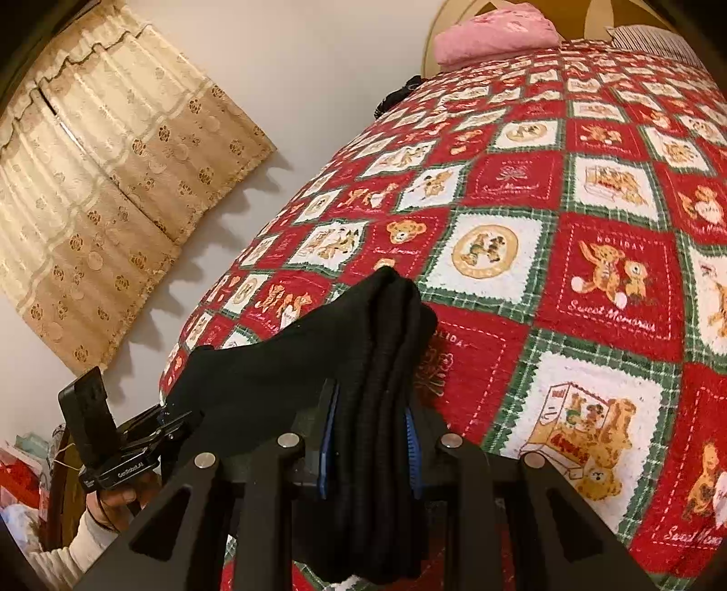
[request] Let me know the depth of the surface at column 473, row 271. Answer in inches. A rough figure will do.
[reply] 7 inches
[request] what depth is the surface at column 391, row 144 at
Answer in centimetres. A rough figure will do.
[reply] 46 centimetres
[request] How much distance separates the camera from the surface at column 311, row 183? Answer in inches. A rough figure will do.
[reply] 23 inches
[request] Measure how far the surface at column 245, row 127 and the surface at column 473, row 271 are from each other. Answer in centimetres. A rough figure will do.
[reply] 142 centimetres
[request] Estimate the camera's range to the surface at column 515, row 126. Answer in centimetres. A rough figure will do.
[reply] 24 centimetres
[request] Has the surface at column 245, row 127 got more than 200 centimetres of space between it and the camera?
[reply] no
